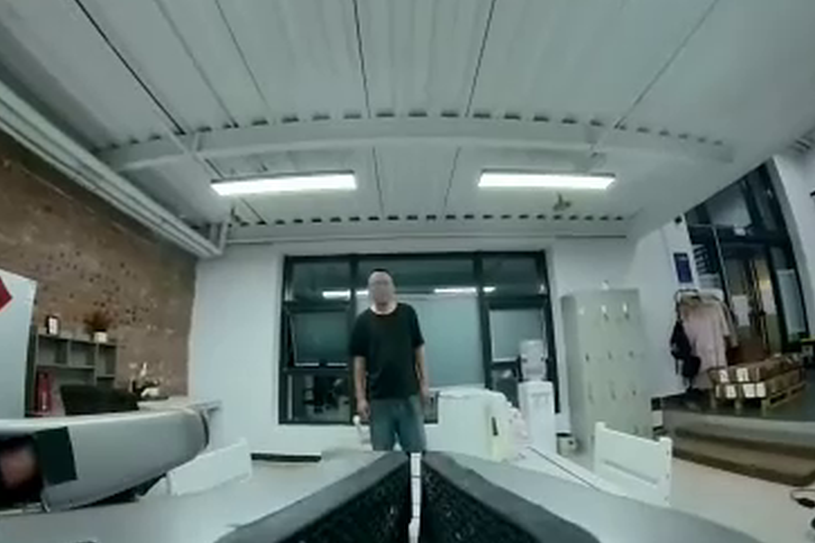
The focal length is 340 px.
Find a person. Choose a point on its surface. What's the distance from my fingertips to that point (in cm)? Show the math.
Where the fingertips would meet: pixel (394, 447), depth ~ 10.7 cm
Person: pixel (391, 355), depth ~ 228.8 cm
Ahead = object depth - fingertip depth = 228.8 - 10.7 = 218.1 cm
Right of the fingertips ~ -15.9 cm
Down from the fingertips ~ 41.2 cm
Distance = sqrt(ahead**2 + right**2 + down**2) = sqrt(218.1**2 + (-15.9)**2 + 41.2**2) = 222.5 cm
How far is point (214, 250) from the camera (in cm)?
381.0
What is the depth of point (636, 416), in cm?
333.0
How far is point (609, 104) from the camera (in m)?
2.180
